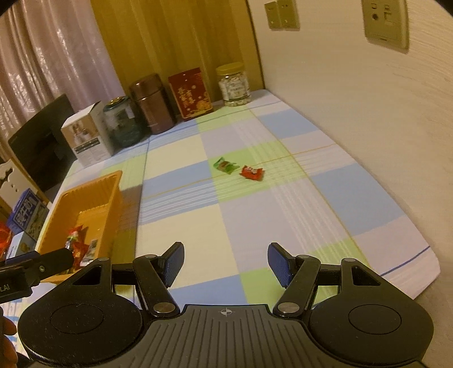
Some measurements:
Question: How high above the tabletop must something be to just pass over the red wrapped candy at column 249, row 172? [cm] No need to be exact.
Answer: Its top is 2 cm up.

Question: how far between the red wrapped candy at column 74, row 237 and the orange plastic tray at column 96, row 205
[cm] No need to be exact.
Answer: Around 12 cm.

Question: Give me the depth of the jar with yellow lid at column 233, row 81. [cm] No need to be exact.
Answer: Maybe 61 cm.

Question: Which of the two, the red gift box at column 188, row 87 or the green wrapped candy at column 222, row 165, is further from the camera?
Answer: Looks like the red gift box.

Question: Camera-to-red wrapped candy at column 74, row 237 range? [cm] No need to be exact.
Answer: Depth: 37 cm.

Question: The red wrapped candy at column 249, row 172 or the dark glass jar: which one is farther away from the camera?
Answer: I think the dark glass jar.

